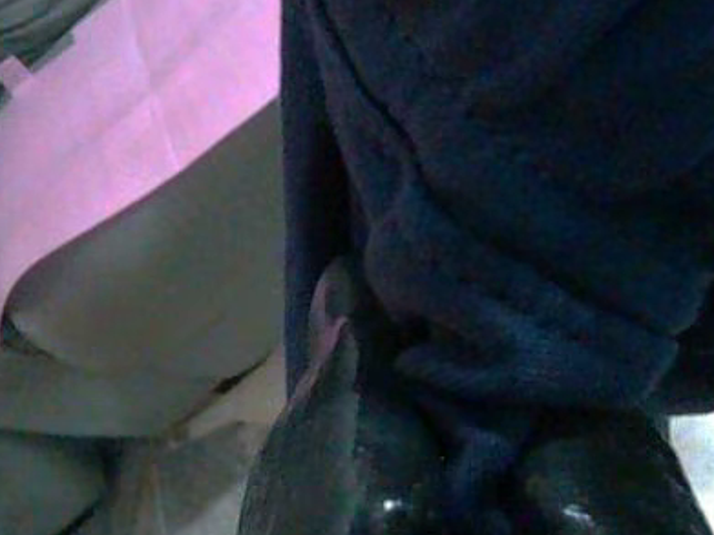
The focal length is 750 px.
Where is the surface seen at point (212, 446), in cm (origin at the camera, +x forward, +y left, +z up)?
(106.8, 20.5, -25.4)

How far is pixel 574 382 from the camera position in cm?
6.2

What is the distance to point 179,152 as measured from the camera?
2.357 ft

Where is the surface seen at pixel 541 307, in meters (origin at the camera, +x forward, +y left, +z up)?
(0.061, -0.015, -0.003)

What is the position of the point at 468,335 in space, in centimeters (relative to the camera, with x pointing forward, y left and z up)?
(6.2, -0.9, -0.6)

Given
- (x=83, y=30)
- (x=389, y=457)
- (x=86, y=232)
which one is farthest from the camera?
(x=83, y=30)

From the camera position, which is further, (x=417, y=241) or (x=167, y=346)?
(x=167, y=346)

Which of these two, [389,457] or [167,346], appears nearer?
[389,457]

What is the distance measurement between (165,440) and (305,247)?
1086 millimetres

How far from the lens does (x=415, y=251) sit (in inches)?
2.50

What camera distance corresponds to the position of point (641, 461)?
6.0 centimetres

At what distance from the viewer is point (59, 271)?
2.434 feet

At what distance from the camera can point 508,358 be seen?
0.061 metres

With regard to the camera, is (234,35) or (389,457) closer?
(389,457)

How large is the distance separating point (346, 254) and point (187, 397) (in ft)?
3.121

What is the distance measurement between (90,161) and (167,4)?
226 mm

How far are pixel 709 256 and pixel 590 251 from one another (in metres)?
0.013

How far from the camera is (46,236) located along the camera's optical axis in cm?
74.2

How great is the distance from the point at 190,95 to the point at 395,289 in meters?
0.731

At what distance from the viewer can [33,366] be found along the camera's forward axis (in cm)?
83.5

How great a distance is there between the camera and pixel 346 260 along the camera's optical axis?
9.0cm

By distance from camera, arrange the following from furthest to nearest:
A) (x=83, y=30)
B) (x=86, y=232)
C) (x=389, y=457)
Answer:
1. (x=83, y=30)
2. (x=86, y=232)
3. (x=389, y=457)
